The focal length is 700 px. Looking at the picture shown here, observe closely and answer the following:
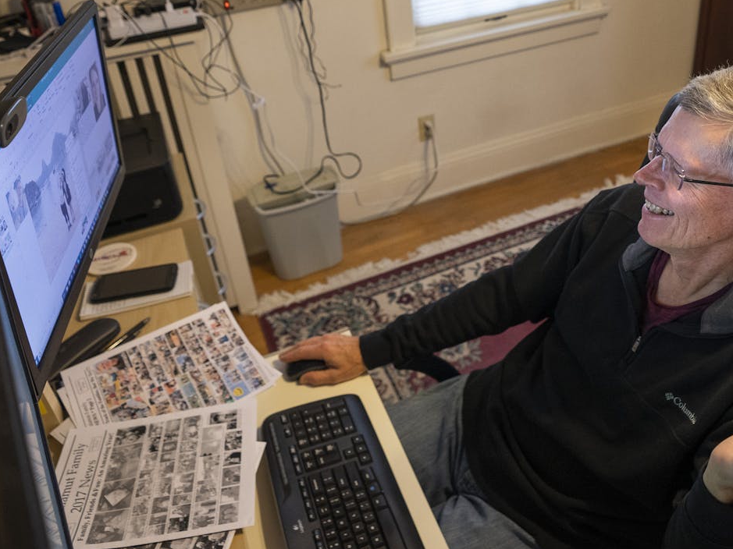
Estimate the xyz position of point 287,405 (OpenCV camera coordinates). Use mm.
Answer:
(-126, 214, 1157)

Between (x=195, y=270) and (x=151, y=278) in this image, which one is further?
(x=195, y=270)

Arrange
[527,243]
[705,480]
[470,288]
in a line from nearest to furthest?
[705,480] → [470,288] → [527,243]

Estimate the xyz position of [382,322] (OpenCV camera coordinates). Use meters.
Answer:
(0.06, 0.16, 2.41)

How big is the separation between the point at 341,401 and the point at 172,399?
26 cm

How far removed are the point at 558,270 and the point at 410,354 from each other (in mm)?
317

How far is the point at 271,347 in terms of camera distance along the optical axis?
237 cm

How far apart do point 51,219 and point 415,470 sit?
71 cm

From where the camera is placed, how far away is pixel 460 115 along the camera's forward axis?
296 cm

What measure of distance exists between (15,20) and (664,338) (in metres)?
2.05

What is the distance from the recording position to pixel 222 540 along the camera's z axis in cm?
90

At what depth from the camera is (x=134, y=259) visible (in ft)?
4.99

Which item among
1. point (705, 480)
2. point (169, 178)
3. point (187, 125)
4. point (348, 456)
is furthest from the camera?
point (187, 125)

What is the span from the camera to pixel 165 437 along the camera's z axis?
3.40 feet

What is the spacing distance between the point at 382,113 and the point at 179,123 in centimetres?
91

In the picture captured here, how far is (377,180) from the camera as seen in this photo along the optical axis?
9.70ft

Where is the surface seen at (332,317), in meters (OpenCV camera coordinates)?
(-0.12, 0.15, 2.45)

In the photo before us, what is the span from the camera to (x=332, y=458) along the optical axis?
1037mm

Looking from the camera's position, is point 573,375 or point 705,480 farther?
point 573,375

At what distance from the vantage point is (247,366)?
1.20m

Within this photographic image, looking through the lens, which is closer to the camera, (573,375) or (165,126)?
(573,375)

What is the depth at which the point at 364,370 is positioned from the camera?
1234 mm

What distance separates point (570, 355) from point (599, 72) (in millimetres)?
2349
